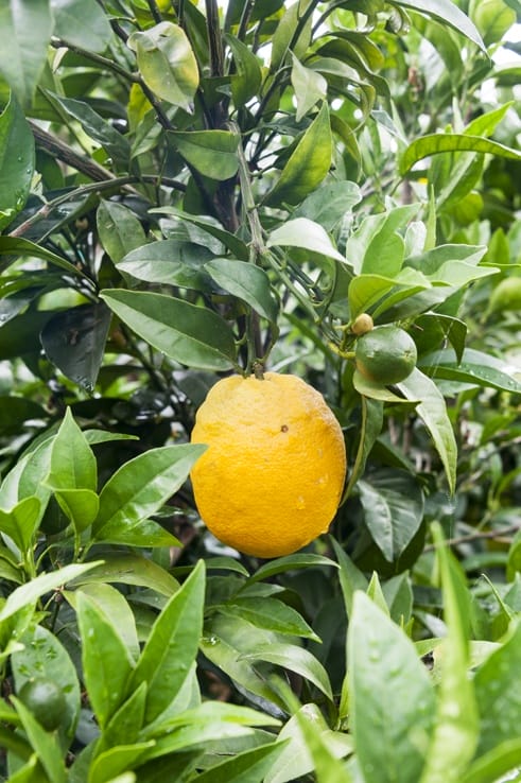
1. What's the camera's distance to the ripe lemon fruit at (267, 464)?
633 mm
2. Which one is more distant from the lens: the green leaf at (171, 645) or the green unripe fruit at (385, 354)?
the green unripe fruit
3. What gripper opening do I need for the ripe lemon fruit at (267, 464)?
81 mm
